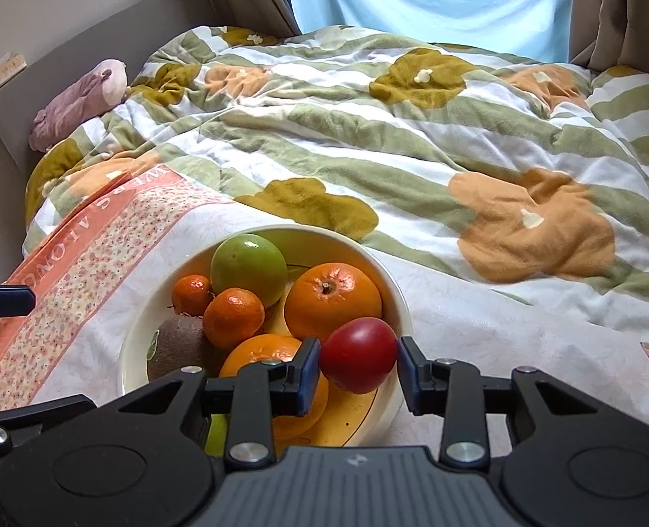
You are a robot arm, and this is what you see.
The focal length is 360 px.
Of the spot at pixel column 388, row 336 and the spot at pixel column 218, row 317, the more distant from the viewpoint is the spot at pixel column 218, row 317.
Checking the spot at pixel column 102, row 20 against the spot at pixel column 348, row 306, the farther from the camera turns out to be the spot at pixel column 102, row 20.
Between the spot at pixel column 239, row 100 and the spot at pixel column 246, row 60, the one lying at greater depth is the spot at pixel column 246, row 60.
